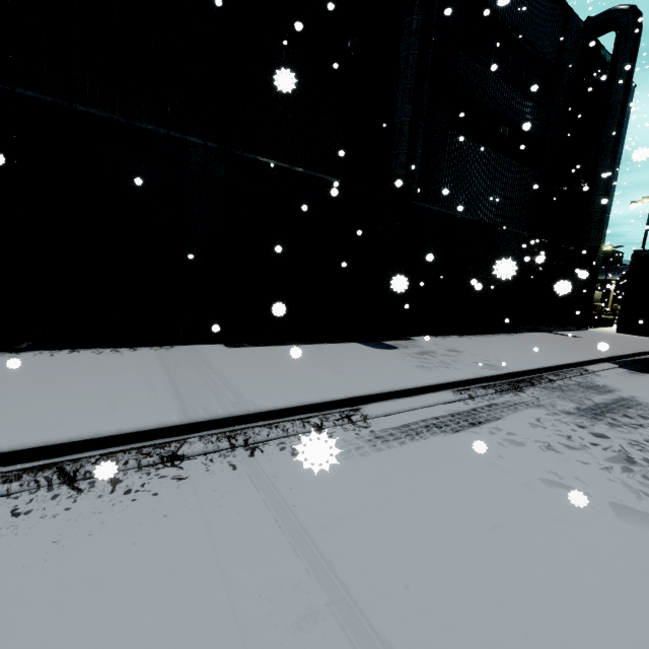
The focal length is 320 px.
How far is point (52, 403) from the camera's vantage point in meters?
4.30

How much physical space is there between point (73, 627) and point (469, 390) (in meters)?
6.82

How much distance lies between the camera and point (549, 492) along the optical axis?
12.1 ft

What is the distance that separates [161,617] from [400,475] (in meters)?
2.59

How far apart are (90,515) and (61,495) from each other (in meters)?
0.46

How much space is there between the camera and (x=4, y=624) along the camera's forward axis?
1931 mm

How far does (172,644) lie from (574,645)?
8.22ft

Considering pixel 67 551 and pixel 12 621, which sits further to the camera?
pixel 67 551

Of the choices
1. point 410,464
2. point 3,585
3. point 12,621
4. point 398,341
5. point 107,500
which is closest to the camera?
point 12,621

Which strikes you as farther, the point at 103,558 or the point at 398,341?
the point at 398,341

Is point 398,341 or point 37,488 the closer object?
point 37,488

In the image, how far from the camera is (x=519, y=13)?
1323cm

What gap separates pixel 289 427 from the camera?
181 inches

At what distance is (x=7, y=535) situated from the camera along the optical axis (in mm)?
2549

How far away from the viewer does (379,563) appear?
2.59 meters

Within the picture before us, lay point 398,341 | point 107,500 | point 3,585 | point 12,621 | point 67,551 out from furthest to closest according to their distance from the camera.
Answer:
point 398,341, point 107,500, point 67,551, point 3,585, point 12,621

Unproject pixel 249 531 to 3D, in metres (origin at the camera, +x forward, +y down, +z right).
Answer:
(2.77, 1.77, -0.64)

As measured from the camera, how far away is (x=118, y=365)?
20.1 feet

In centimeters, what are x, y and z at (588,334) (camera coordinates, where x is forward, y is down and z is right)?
(1930, 57, 1571)

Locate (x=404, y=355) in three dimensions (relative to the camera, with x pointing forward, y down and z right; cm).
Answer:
(912, 87, 224)

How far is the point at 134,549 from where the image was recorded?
2510mm

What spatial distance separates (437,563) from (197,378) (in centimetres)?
457

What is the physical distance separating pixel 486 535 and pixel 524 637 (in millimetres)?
866
